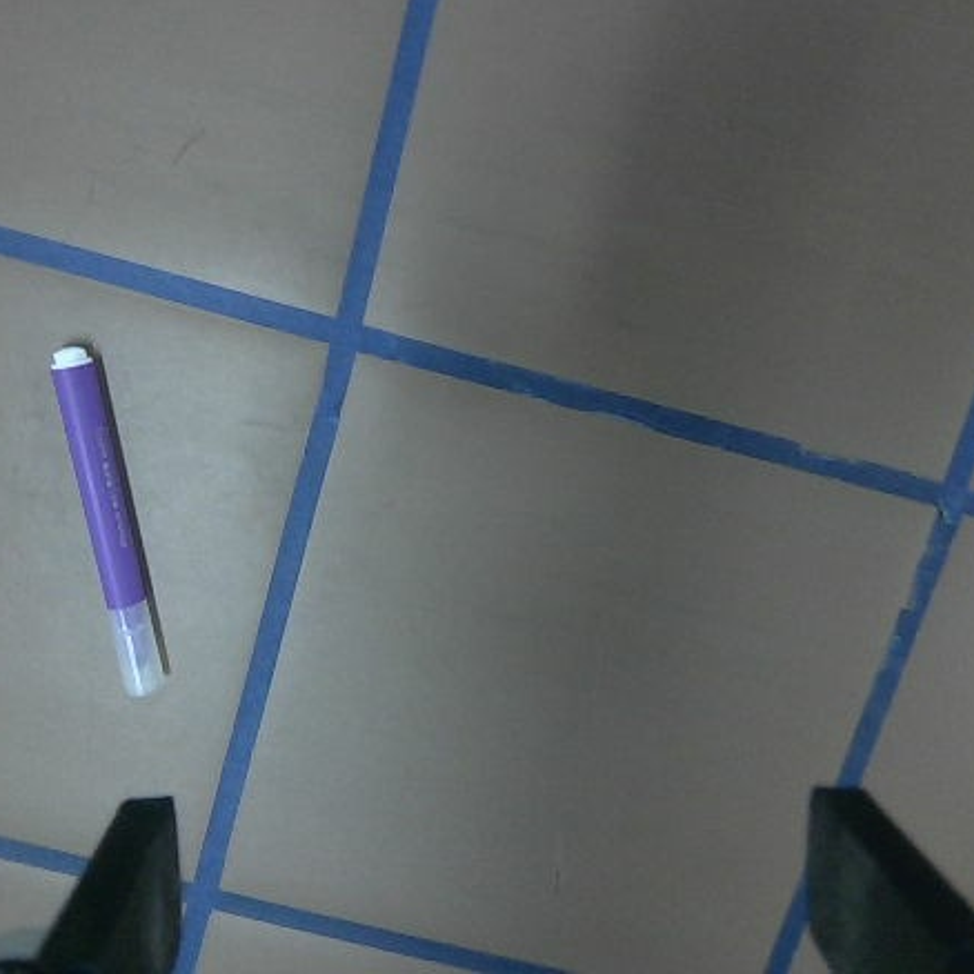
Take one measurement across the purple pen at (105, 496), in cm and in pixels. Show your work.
Physical size ≈ 13.6 cm
Edges: (71, 348), (151, 692)
Size in pixels = √((151 - 71)² + (692 - 348)²) = 353 px
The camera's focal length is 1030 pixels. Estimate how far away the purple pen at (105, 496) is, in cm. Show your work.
Depth = focal length · physical size / size in pixels = 1030 · 13.6 / 353 = 39.7 cm
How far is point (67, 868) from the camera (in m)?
0.424
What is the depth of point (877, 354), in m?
0.384
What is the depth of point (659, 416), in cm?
38.8
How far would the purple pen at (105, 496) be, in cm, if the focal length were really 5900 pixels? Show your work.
Depth = focal length · physical size / size in pixels = 5900 · 13.6 / 353 = 227.3 cm
